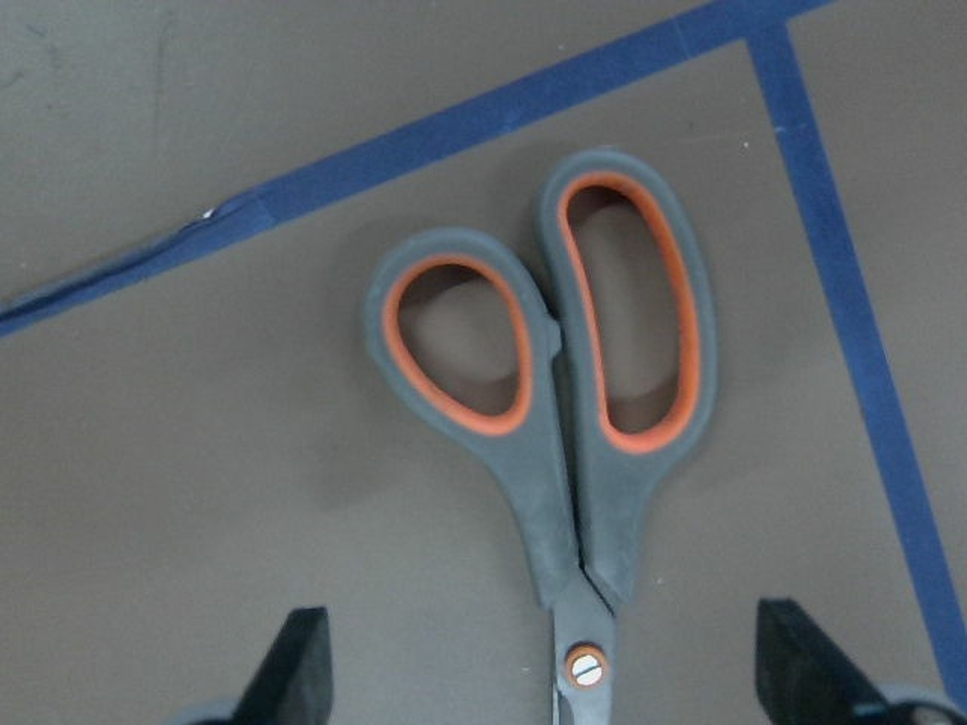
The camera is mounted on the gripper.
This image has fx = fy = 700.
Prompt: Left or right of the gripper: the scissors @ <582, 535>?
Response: right

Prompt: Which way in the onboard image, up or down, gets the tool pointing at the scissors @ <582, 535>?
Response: up

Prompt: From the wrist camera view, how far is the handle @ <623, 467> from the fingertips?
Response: approx. 0.039 m

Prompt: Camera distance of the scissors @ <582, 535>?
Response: approx. 0.166 m

